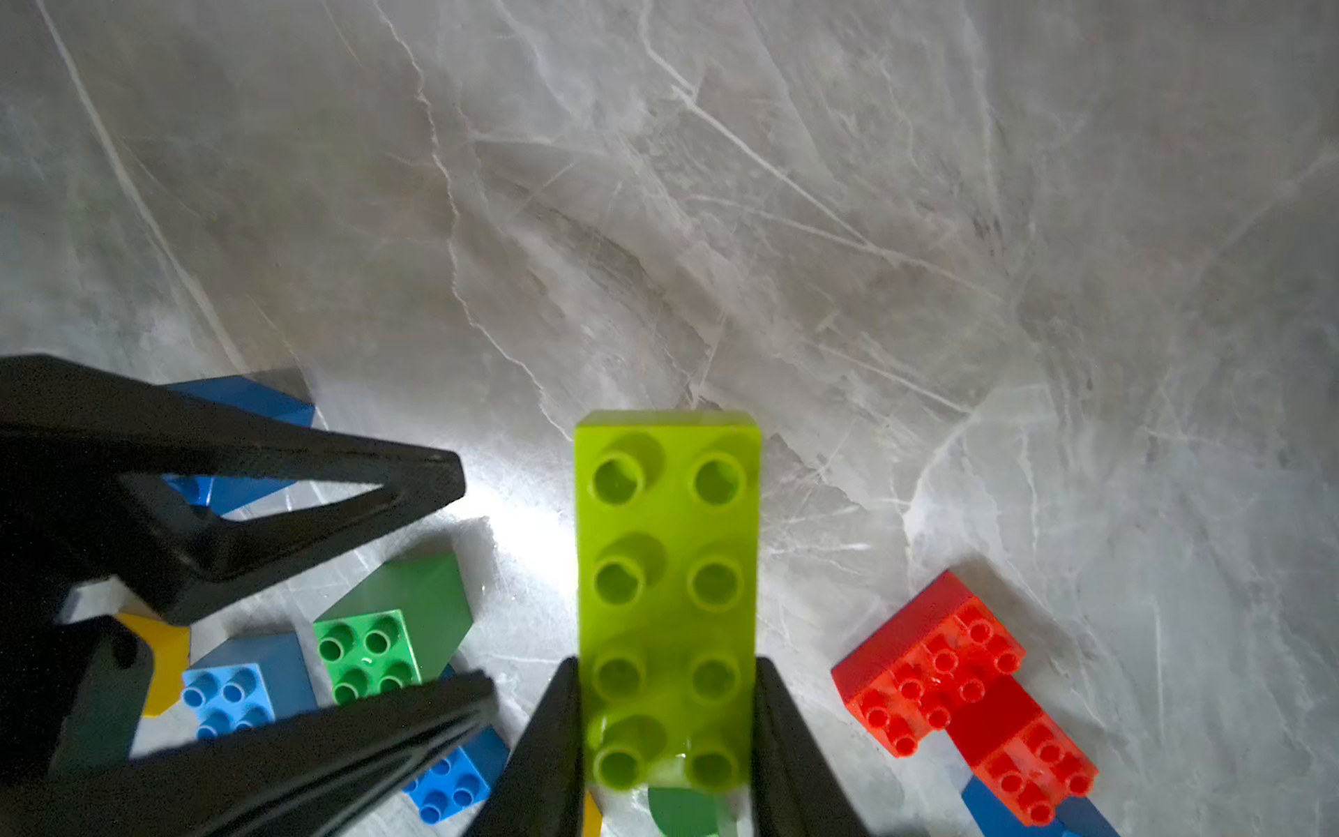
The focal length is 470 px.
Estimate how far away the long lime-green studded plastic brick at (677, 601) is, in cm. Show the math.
Physical span ≈ 3.0 cm
Edges: (578, 600), (754, 602)
Span in the image = √((754 − 578)² + (602 − 600)²) = 176 px
Distance from the camera = focal length × physical span ÷ span in the image = 470 × 3.0 ÷ 176 = 8.0 cm
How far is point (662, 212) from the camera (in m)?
0.17
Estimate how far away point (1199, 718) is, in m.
0.20
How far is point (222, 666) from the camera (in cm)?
18.4
